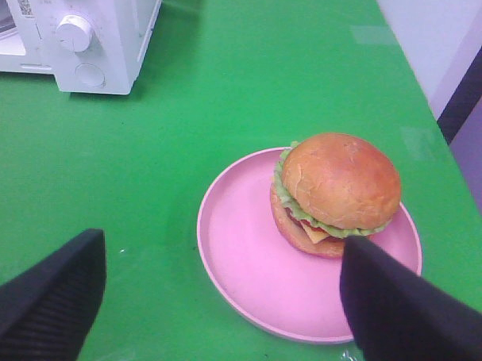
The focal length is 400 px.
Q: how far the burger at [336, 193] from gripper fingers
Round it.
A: 9 in
